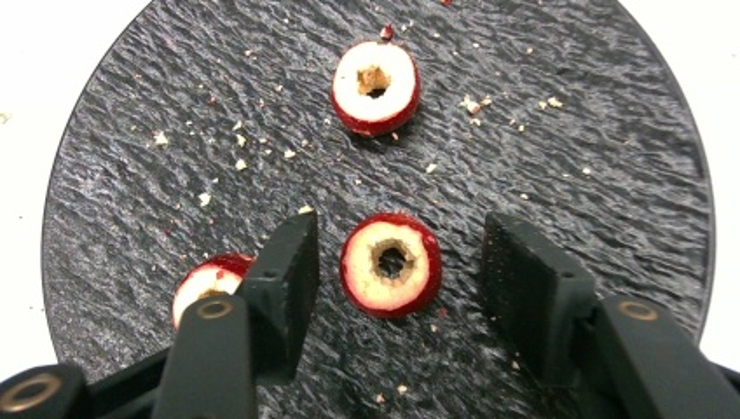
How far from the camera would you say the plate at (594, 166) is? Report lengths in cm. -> Somewhere near 11.5 cm.
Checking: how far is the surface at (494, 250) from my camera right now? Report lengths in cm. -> Maybe 9.2 cm.
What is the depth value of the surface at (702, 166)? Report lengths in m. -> Maybe 0.104 m.
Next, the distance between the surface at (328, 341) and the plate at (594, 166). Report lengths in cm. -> My estimate is 10.0 cm.
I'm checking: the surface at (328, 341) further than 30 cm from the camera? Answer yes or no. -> No.
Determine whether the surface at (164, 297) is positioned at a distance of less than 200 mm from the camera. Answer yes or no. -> Yes.
